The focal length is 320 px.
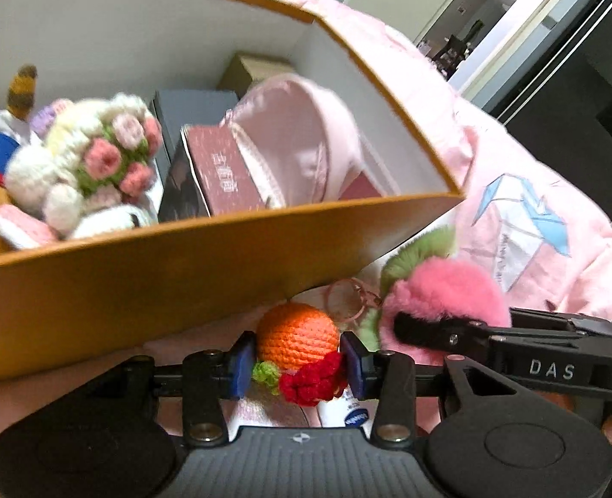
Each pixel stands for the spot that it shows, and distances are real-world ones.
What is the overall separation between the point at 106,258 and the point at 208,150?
0.247 feet

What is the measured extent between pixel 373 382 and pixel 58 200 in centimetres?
14.1

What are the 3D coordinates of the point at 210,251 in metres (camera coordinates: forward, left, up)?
(0.087, 0.027, 0.000)

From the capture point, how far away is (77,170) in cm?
10.7

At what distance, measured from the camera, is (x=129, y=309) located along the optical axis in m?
0.10

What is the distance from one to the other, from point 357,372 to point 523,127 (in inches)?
83.32

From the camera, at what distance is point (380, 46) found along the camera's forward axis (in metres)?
0.38

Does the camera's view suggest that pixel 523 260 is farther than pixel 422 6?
No

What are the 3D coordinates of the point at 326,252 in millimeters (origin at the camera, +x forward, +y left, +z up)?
(149, -10, -2)

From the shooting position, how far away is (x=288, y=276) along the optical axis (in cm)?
15.6

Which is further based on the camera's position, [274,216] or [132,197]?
[132,197]

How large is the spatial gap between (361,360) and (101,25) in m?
0.27

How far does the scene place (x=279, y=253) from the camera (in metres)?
0.12

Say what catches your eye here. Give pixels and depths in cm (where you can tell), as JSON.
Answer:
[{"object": "pink blanket", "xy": [535, 217], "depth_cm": 24.6}, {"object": "small green tuft", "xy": [266, 371], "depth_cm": 13.1}, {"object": "red crochet knot", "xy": [314, 380], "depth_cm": 12.5}, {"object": "metal ring", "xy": [348, 300]}]

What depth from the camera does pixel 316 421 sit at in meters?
0.17

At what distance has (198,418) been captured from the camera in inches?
2.52

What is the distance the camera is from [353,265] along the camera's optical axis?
8.34 inches

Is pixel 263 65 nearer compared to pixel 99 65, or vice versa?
pixel 99 65
